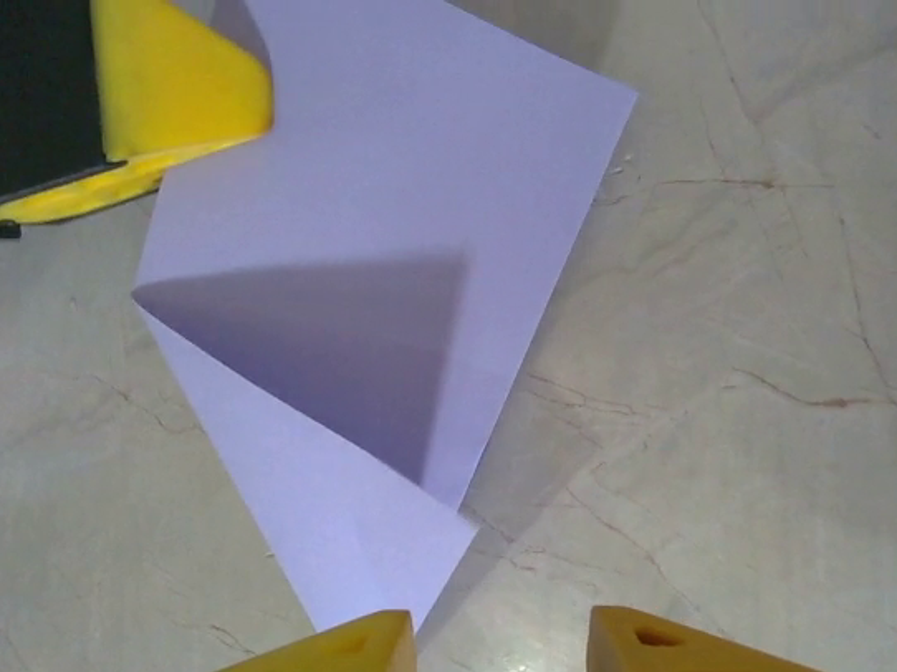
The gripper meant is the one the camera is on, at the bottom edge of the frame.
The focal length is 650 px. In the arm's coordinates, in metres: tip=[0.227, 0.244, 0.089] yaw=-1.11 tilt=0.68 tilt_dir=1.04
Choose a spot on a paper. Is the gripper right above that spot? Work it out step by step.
Paper: at (351, 268)
Where the gripper would land: (626, 564)
Gap right in the picture ≈ -0.051 m
Gap up in the picture ≈ 0.072 m
Picture right, in the arm's axes = (cos(yaw), sin(yaw)) = (cos(-1.11), sin(-1.11)) = (0.445, -0.896)
Picture up, in the arm's axes = (-sin(yaw), cos(yaw)) = (0.896, 0.445)
Move = gap right × picture right + gap up × picture up = -0.051 × (0.445, -0.896) + 0.072 × (0.896, 0.445) = (0.042, 0.078) m
Goal = tip + move = (0.227, 0.244) + (0.042, 0.078) = (0.269, 0.322) m
Length of the move = √(0.042² + 0.078²) = 0.089 m
Lined up (within 0.02 m)? 0.089 ≥ 0.02, so no
